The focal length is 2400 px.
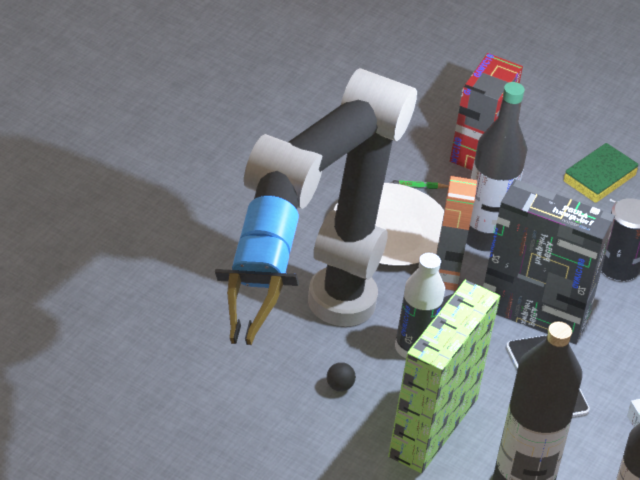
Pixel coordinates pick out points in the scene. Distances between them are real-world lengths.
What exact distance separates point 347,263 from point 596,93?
74.3cm

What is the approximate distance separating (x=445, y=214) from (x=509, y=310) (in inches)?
7.28

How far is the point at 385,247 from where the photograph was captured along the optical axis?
3.717 m

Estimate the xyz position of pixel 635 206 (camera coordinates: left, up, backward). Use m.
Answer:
(-0.483, 0.051, -3.666)

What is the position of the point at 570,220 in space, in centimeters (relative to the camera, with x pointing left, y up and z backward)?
(-36.4, 2.8, -347.9)

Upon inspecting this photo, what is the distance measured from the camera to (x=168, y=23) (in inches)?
160.13

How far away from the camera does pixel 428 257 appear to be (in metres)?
3.454

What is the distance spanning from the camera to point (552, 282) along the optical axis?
355.0 cm

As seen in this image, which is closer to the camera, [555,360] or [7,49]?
[555,360]

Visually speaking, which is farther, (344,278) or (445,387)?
(344,278)

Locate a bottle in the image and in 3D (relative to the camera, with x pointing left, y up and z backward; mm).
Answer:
(419, 302), at (-144, -90, -3470)

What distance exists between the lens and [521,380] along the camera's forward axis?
127.14 inches

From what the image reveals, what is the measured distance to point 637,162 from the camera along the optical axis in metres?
3.929

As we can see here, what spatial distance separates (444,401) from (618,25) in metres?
1.103

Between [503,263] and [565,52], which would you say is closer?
[503,263]

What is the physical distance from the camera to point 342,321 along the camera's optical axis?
3577mm

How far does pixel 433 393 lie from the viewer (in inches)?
129.23

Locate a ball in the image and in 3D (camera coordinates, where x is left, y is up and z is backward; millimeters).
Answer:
(341, 377), at (-31, -199, -3463)

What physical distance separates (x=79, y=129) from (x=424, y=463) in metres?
0.865
